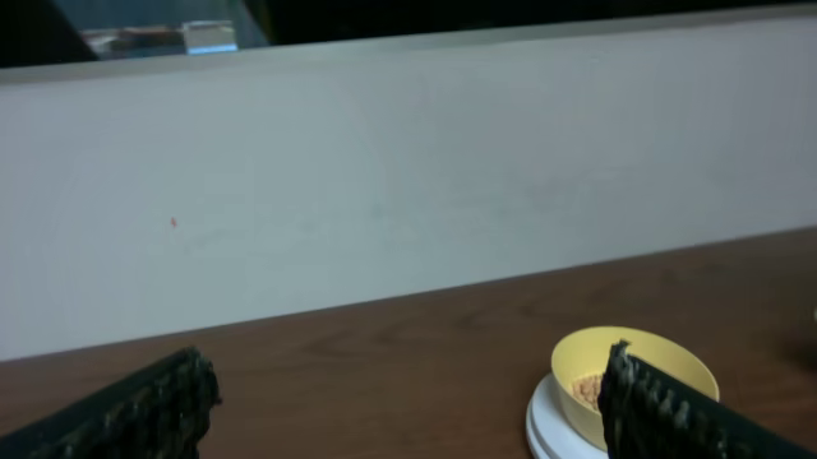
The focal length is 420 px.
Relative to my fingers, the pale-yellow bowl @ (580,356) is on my right.
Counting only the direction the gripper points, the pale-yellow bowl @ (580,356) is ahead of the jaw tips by 9 in.
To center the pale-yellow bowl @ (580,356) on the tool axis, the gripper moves 6 in to the right and 8 in down.
